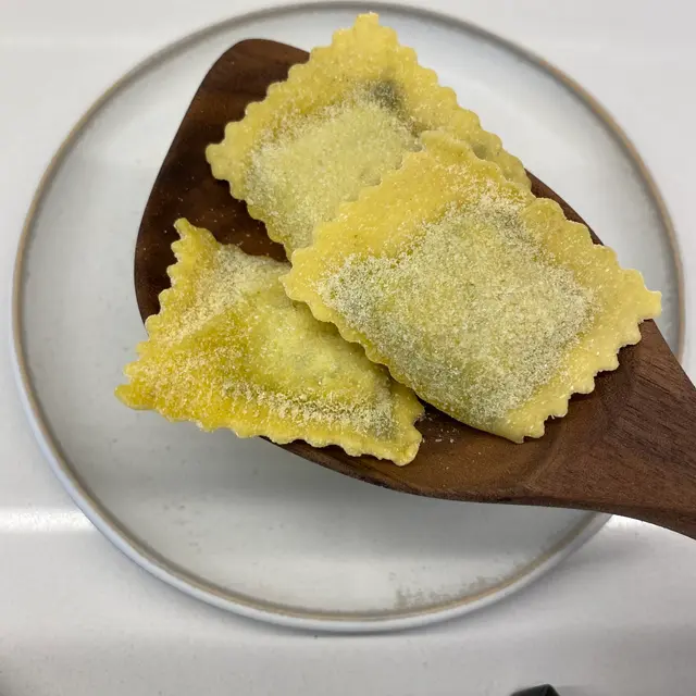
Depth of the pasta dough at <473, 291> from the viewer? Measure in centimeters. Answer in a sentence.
Seen from the camera, the pasta dough at <473, 291> lies at a depth of 18.7 centimeters.

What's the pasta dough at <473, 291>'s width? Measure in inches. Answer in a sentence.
Measured across, the pasta dough at <473, 291> comes to 1.8 inches.

